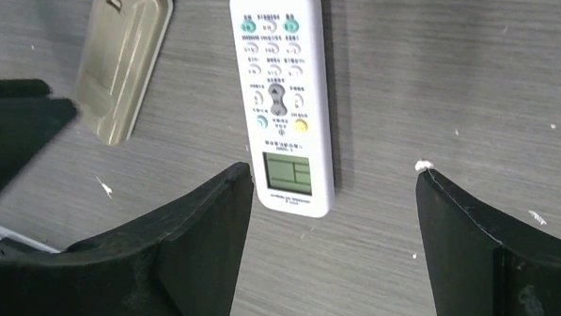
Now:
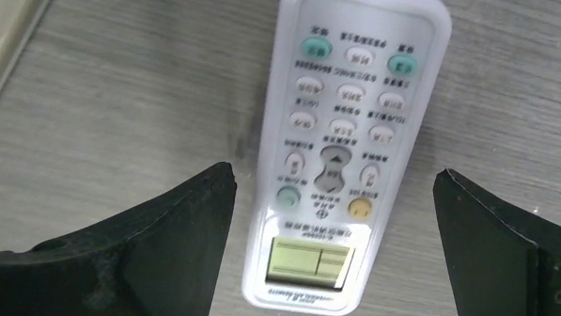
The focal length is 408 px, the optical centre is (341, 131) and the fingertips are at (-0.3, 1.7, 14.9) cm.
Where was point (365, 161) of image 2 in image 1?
[293, 92]
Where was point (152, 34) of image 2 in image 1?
[200, 42]
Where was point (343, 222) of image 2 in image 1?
[295, 137]
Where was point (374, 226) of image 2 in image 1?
[316, 140]
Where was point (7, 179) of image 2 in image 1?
[158, 136]
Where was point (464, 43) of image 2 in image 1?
[351, 9]
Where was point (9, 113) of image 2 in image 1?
[153, 97]
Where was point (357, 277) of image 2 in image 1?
[320, 183]
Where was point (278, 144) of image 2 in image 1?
[247, 88]
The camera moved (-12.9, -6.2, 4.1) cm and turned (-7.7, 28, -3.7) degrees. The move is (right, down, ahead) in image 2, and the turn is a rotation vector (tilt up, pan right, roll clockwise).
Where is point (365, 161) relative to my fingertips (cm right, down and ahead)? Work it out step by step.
In image 1: (293, 92)
Lens distortion: small
Without the rotation = (293, 92) rotated by (7.7, -28, 3.7) degrees = (59, 9)
Parallax in x = 59 − 365 = -306 px
Pixels from centre = 59 − 341 = -282 px
Depth = (focal length × move right − pixels from centre × move ahead) ÷ parallax = (408 × (-12.9) − (-282) × 4.1) ÷ (-306) = (-5263.2 − (-1156.2)) ÷ (-306) = -4107 ÷ (-306) = 13.4 cm
Right of the camera = (x − centre x) × depth ÷ focal length = (365 − 341) × 13.4 ÷ 408 = 0.8 cm
Down from the camera = (y − centre y) × depth ÷ focal length = (161 − 131) × 13.4 ÷ 408 = 1.0 cm
From the fingertips = (right, down, depth) − fingertips = (0.8, 1.0, 13.4) − (-0.3, 1.7, 14.9) = (1.1, -0.7, -1.5) cm
Between the fingers? maybe
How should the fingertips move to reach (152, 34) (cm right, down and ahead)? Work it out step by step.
In image 1: (200, 42)
Lens distortion: small
Without the rotation = (200, 42) rotated by (7.7, -28, 3.7) degrees = (-103, -89)
Parallax in x = -103 − 152 = -255 px
Pixels from centre = -103 − 341 = -444 px
Depth = (focal length × move right − pixels from centre × move ahead) ÷ parallax = (408 × (-12.9) − (-444) × 4.1) ÷ (-255) = (-5263.2 − (-1820.4)) ÷ (-255) = -3442.8 ÷ (-255) = 13.5 cm
Right of the camera = (x − centre x) × depth ÷ focal length = (152 − 341) × 13.5 ÷ 408 = -6.3 cm
Down from the camera = (y − centre y) × depth ÷ focal length = (34 − 131) × 13.5 ÷ 408 = -3.2 cm
From the fingertips = (right, down, depth) − fingertips = (-6.3, -3.2, 13.5) − (-0.3, 1.7, 14.9) = (-6.0, -4.9, -1.4) cm
Between the fingers? no
